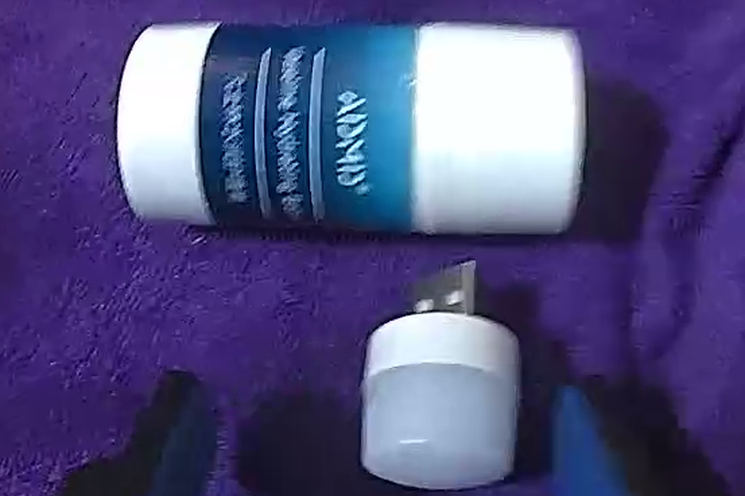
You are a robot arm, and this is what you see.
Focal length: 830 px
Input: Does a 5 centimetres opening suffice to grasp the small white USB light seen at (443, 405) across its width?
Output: Yes
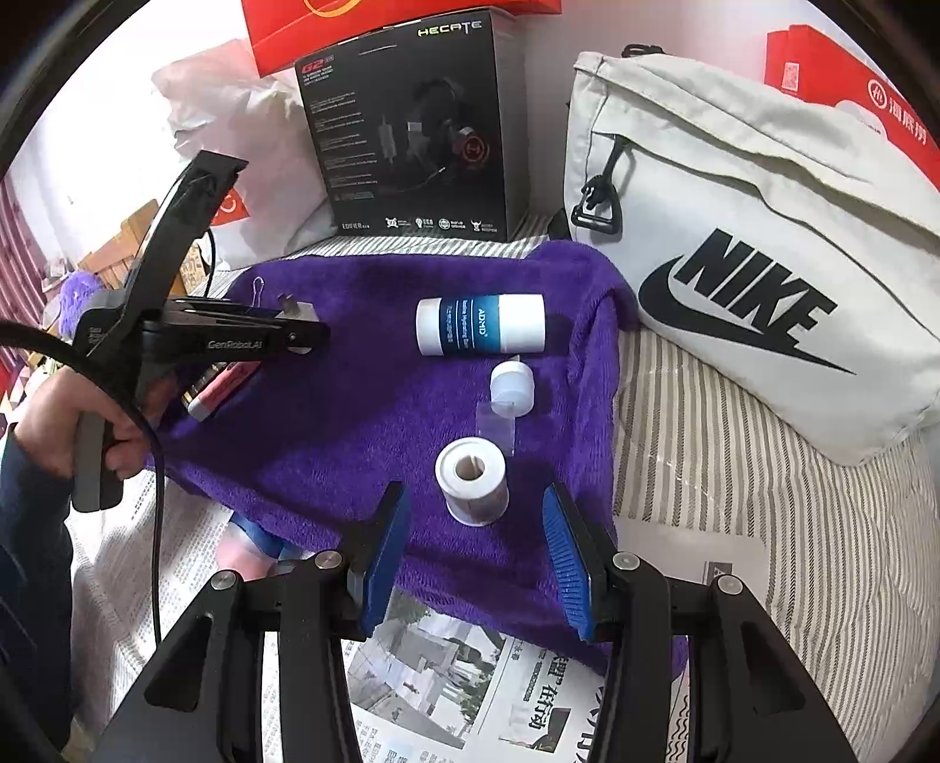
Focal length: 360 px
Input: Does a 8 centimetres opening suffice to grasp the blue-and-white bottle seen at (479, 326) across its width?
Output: Yes
